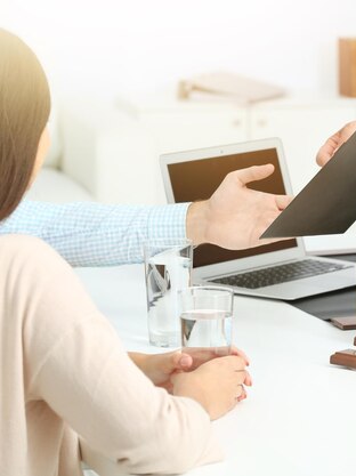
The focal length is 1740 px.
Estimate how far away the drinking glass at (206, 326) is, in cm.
213.5
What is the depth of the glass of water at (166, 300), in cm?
233.9
